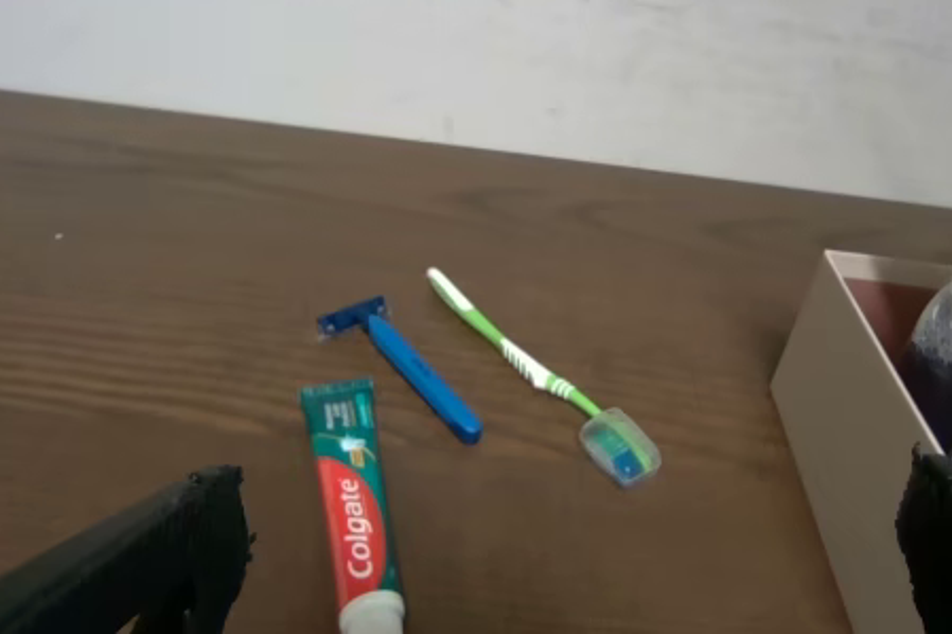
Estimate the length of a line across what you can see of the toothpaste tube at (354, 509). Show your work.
Real size ≈ 2.2 cm
Edge pixels: (328, 513), (387, 505)
Size in the image = √((387 - 328)² + (513 - 505)²) = 60 px
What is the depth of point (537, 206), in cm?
54.0
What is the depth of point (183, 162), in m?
0.516
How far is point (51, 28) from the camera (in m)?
0.558
